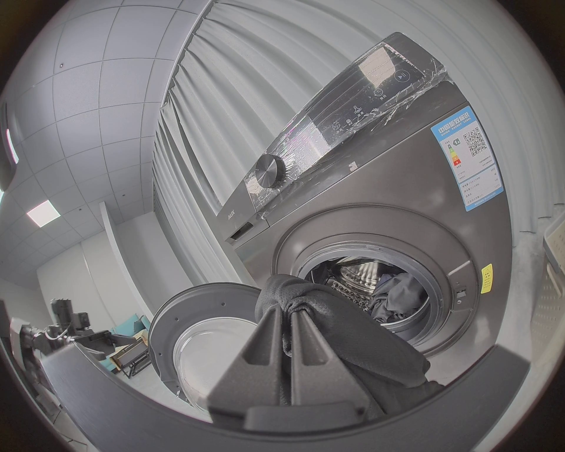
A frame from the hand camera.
(1) In this photo, does the point at x=174, y=160 lie less than 2 m from the point the shot was taken from? Reply YES or NO.
Solution: YES.
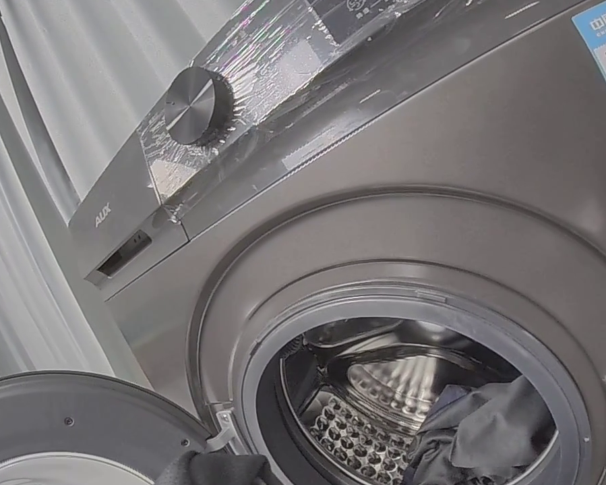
(2) In this photo, does the point at x=112, y=12 lie less than 0.48 m from the point the shot was taken from? Reply YES or NO.
Solution: NO.
